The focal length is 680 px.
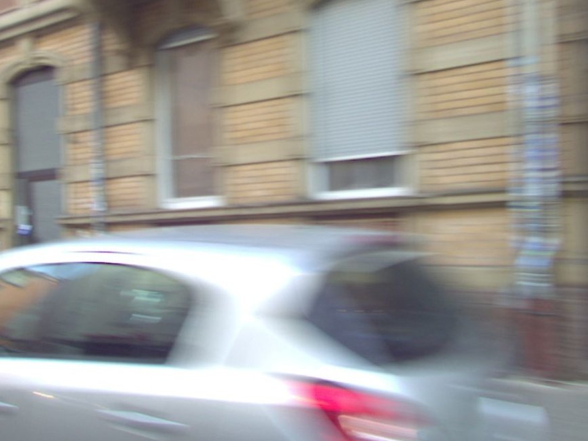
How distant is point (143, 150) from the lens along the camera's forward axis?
8.50 meters

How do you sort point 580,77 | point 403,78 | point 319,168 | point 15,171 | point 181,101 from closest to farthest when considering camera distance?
point 580,77
point 403,78
point 319,168
point 181,101
point 15,171

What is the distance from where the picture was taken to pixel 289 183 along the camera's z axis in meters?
7.47

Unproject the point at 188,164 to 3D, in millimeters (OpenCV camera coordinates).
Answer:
(-1336, -681, 8426)

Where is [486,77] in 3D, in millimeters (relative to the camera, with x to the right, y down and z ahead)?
(1716, -1258, 6565)

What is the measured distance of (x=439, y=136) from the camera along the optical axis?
6713 millimetres

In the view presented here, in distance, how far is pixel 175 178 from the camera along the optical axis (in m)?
8.61

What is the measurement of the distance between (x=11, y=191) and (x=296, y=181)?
16.4 feet

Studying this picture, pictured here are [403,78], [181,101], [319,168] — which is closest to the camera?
[403,78]

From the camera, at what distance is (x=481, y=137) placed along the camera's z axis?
6.51 meters

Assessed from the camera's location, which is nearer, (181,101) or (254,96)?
(254,96)

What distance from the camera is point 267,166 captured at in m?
7.64

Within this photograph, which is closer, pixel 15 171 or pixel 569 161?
pixel 569 161

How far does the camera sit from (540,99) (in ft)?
20.6

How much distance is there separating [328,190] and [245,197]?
0.95 metres

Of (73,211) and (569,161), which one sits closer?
(569,161)

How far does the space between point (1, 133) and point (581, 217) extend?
784cm

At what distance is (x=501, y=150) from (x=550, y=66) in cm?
78

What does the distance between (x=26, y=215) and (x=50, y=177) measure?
0.74 m

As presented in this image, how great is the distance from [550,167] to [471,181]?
0.67 meters

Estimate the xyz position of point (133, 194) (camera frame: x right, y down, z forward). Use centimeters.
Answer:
(-209, -33, 856)

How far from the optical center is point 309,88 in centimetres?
750

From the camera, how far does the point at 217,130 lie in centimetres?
830
